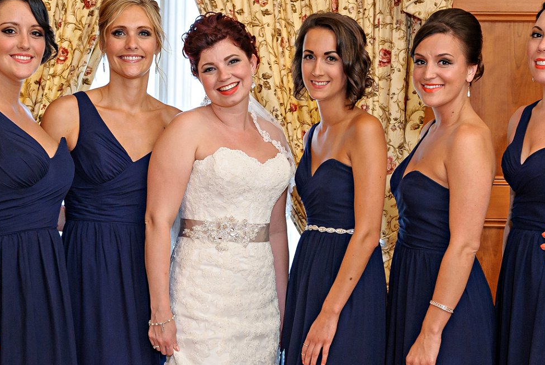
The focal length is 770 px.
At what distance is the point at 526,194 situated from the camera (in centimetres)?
249

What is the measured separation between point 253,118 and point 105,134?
519 mm

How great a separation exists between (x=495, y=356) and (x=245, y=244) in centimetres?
88

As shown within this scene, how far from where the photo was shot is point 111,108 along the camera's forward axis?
265 centimetres

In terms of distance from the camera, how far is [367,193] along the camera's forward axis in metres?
2.46

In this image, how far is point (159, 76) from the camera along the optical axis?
3.96 meters

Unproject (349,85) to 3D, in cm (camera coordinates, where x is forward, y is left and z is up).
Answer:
(260, -25, 32)

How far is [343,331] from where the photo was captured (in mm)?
2483

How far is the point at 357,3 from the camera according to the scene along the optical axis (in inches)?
148

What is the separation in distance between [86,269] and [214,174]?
1.74ft

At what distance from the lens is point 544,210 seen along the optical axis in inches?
96.3

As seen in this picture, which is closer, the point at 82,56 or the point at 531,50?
the point at 531,50

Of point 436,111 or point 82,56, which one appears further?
point 82,56

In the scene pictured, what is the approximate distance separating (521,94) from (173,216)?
6.86 ft

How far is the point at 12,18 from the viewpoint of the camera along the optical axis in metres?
2.39

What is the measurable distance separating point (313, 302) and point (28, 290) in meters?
0.92

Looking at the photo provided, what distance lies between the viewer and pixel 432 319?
2369mm

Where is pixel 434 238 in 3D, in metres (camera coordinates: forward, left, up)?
(2.47, -0.50, -0.18)

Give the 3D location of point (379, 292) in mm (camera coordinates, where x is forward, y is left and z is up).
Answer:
(2558, -349, -361)

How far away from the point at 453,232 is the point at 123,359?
44.1 inches
